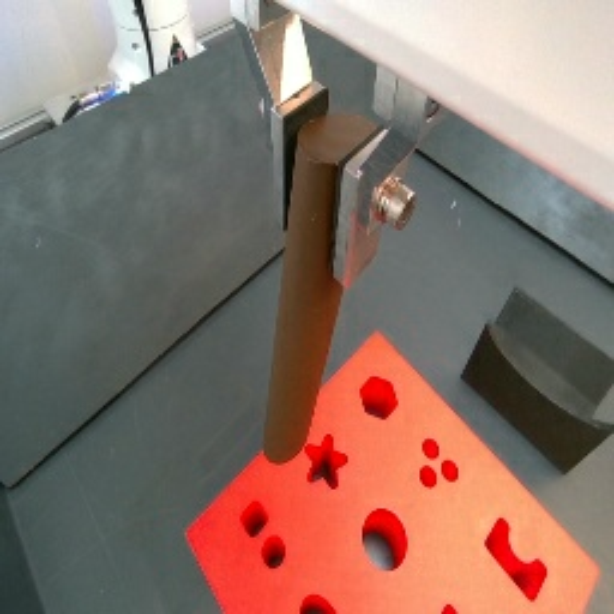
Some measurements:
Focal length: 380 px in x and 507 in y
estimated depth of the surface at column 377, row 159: 10 cm
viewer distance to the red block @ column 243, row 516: 31 cm
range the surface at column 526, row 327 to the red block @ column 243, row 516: 35 cm
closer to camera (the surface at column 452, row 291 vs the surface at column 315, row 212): The surface at column 315, row 212
